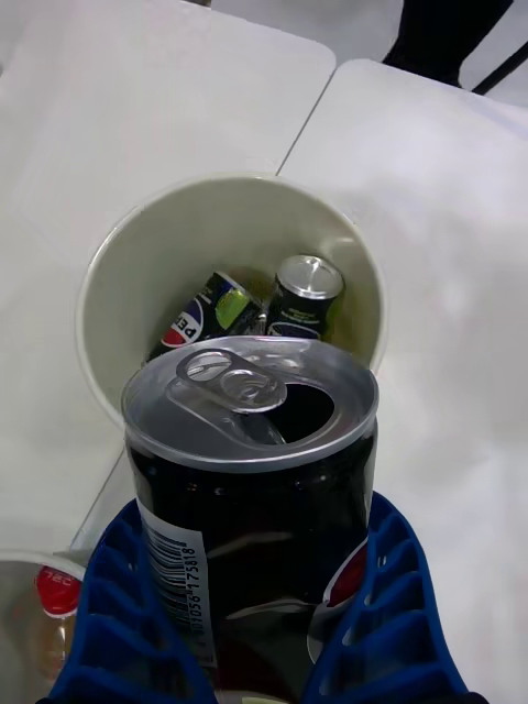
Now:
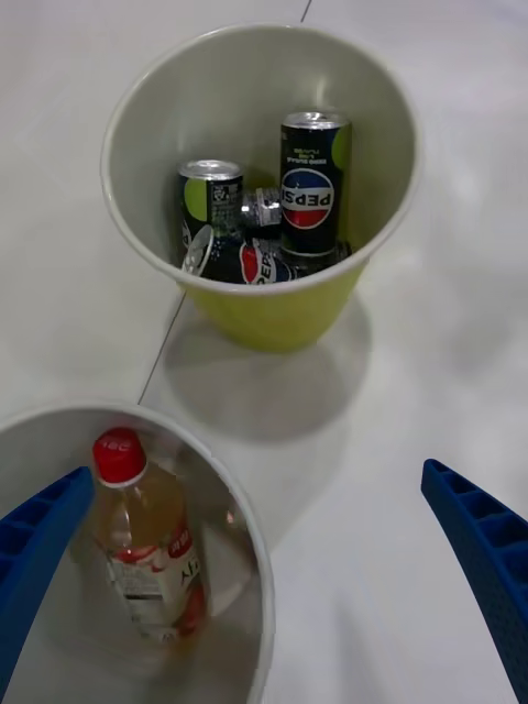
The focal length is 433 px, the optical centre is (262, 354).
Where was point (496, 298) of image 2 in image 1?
[468, 428]
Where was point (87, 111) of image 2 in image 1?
[94, 178]
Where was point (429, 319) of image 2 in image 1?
[399, 441]
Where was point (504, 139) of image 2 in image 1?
[498, 262]
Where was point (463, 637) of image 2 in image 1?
out of view
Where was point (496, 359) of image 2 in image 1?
[459, 491]
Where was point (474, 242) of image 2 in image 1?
[455, 367]
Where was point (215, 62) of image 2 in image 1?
[207, 202]
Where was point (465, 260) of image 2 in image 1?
[443, 384]
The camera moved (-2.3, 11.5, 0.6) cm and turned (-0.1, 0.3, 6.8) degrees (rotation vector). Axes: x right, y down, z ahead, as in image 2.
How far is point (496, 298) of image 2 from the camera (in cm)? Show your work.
In image 1: (468, 428)
Lens distortion: small
Corrected for the turn = (468, 428) rotated by (0.1, -0.3, -6.8) degrees = (472, 402)
Disparity in y = 402 - 298 = 104 px
Pixels from centre = 402 - 354 = 48 px
Depth = (focal length * move down - pixels from centre * move ahead) / disparity = (433 * 11.5 - 48 * 0.6) / 104 = (4979.5 - 28.8) / 104 = 4950.7 / 104 = 47.6 cm
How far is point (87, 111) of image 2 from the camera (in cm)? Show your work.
In image 1: (94, 178)
Lens distortion: small
Corrected for the turn = (94, 178) rotated by (0.1, -0.3, -6.8) degrees = (71, 198)
Disparity in y = 198 - 111 = 87 px
Pixels from centre = 198 - 354 = -156 px
Depth = (focal length * move down - pixels from centre * move ahead) / disparity = (433 * 11.5 - (-156) * 0.6) / 87 = (4979.5 - (-93.6)) / 87 = 5073.1 / 87 = 58.3 cm
